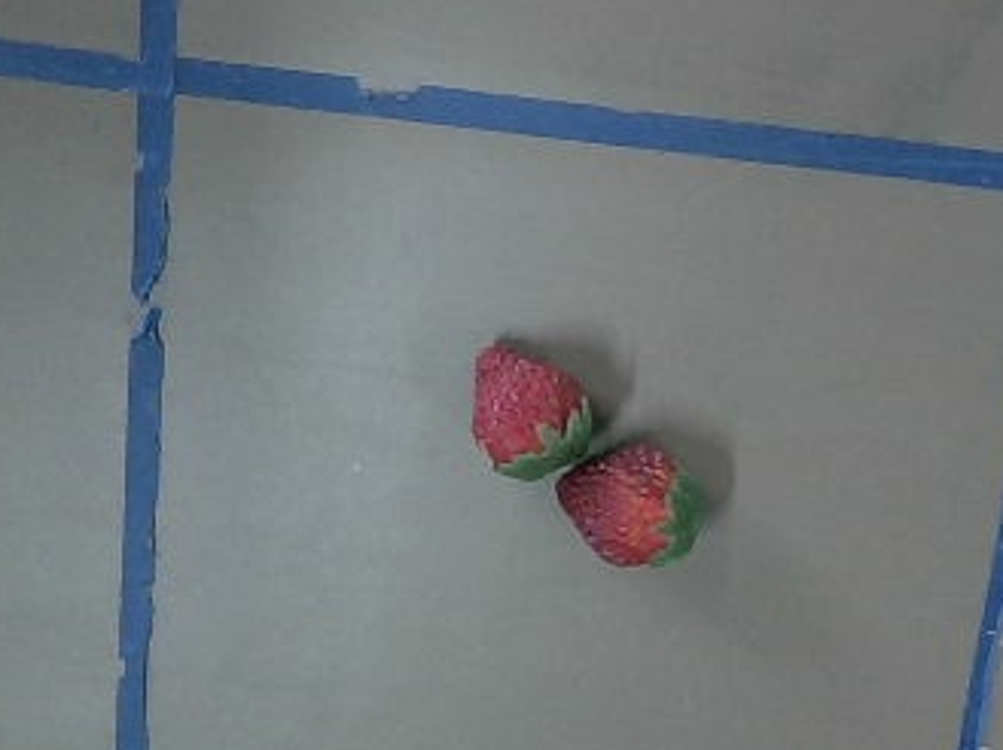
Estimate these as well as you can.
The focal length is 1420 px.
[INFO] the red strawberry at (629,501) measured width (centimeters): 3
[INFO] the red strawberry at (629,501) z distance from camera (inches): 14
